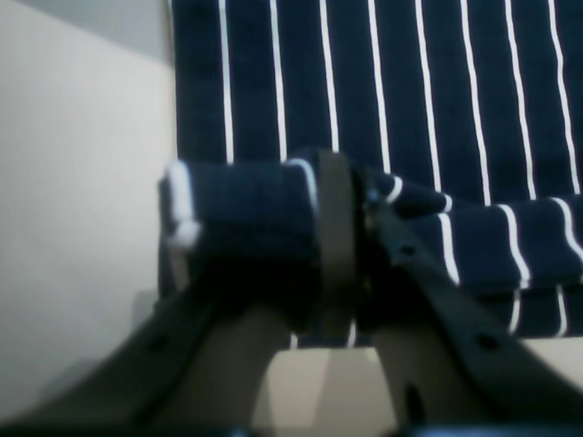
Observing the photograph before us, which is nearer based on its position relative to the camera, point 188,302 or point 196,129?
point 188,302

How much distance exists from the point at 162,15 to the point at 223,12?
0.097 ft

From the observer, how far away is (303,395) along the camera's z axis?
0.619 ft

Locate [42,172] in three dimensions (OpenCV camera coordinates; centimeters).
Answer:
(-11.4, -2.2, 19.7)

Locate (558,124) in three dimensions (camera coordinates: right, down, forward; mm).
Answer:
(140, -49, 199)

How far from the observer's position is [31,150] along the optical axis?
0.20m

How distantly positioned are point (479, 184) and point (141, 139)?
0.17m

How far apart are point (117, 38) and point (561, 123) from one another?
22.9 cm

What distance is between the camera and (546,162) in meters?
0.20

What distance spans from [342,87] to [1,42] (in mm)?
164

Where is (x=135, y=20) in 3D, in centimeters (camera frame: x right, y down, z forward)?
(-7.6, -9.7, 20.4)

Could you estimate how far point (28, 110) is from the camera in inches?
7.86

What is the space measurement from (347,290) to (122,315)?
135 millimetres

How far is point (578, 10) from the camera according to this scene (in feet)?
0.67

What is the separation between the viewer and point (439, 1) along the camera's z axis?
20.4cm

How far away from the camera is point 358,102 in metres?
0.20

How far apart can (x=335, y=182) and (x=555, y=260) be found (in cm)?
13.3

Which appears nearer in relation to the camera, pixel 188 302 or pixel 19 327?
pixel 188 302

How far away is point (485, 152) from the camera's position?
0.20 m

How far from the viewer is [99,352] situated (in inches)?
7.53

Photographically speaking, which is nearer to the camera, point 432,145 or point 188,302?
point 188,302
